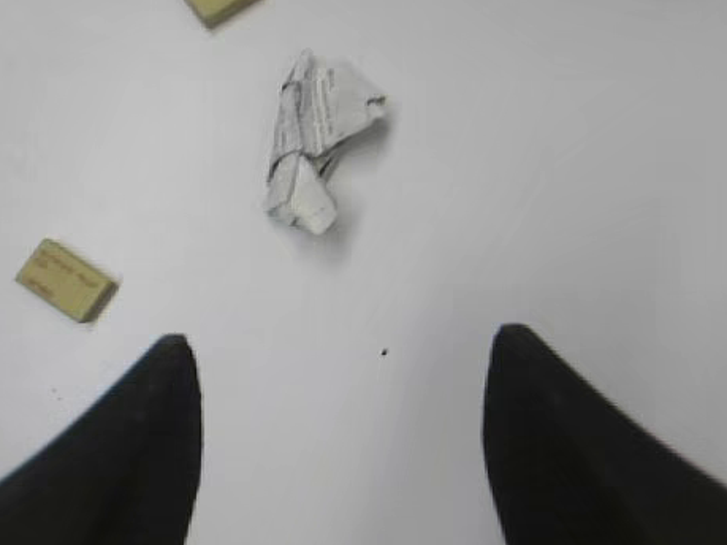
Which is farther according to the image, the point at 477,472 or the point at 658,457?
the point at 477,472

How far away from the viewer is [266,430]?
1.059 ft

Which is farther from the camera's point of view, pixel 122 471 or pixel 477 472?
pixel 477 472

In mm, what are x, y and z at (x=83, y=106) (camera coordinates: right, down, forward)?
(-120, -71, 330)

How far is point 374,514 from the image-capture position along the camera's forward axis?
324 millimetres

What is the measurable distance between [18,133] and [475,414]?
22.6cm

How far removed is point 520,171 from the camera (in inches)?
13.50

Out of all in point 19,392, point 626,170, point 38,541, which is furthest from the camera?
point 626,170

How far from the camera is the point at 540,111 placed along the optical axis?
34.7 cm

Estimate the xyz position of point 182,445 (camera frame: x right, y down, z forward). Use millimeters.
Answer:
(-25, 24, 109)

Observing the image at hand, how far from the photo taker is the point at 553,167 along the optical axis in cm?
34.5

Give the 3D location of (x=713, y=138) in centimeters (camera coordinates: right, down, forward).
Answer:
(15.8, -6.1, 35.3)

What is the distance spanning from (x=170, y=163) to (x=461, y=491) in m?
0.184

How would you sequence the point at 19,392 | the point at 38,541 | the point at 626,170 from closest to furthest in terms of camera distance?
1. the point at 38,541
2. the point at 19,392
3. the point at 626,170

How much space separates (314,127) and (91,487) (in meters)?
0.256

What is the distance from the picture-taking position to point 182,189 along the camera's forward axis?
1.080ft

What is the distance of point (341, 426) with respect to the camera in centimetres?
32.5

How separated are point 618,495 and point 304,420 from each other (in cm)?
25.5

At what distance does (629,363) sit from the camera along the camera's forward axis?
33.8 cm

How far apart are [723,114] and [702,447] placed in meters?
0.148

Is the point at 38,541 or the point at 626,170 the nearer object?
the point at 38,541

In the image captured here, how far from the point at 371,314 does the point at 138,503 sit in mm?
243

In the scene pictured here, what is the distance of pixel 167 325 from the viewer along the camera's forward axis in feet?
1.061
